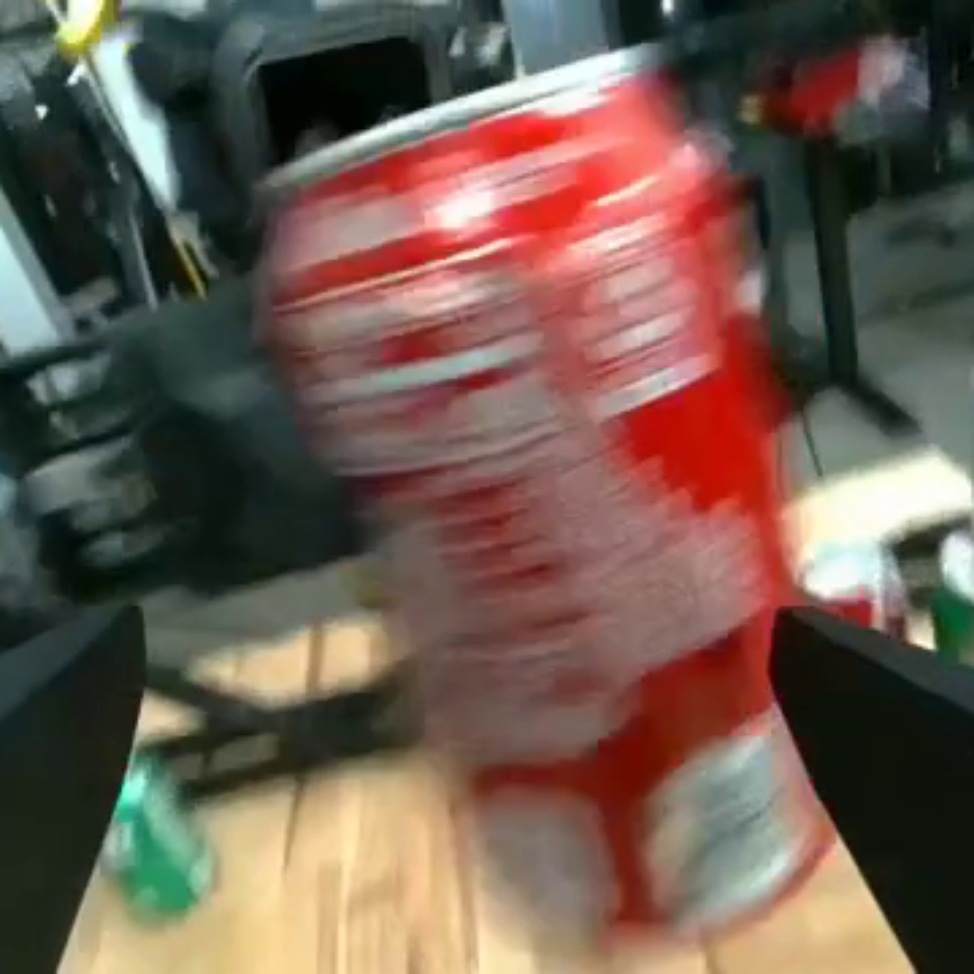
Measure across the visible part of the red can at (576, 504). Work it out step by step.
Physical size ≈ 11.4 cm
Opposite edges: (448, 103), (711, 925)
Size in the image = sqrt((711 - 448)^2 + (925 - 103)^2) = 863 px
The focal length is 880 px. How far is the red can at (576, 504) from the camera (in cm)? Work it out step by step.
Depth = focal length * physical size / size in the image = 880 * 11.4 / 863 = 11.6 cm
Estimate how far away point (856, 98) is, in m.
2.256
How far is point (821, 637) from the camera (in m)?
0.096
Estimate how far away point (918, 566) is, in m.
0.637
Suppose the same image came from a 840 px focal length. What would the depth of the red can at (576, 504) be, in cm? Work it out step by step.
Depth = focal length * physical size / size in the image = 840 * 11.4 / 863 = 11.1 cm
